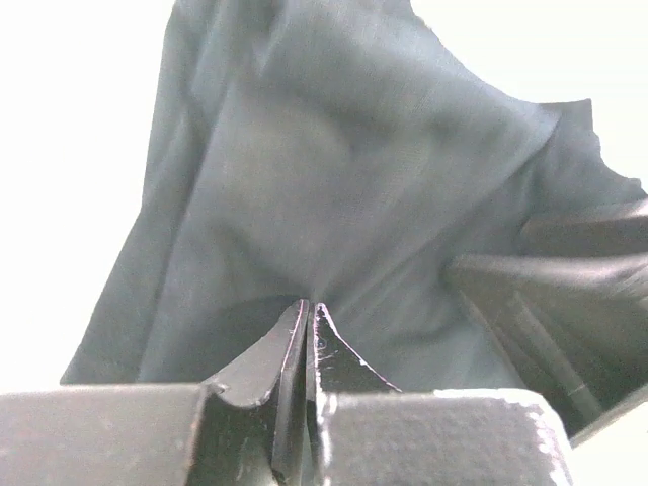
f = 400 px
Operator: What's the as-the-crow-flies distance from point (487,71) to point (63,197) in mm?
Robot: 194 millimeters.
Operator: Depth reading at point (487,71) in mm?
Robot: 194 millimeters.
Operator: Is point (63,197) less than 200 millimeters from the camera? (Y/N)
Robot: Y.
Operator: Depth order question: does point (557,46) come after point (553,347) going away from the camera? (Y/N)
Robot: Y.
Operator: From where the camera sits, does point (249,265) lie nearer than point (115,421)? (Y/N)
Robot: N.
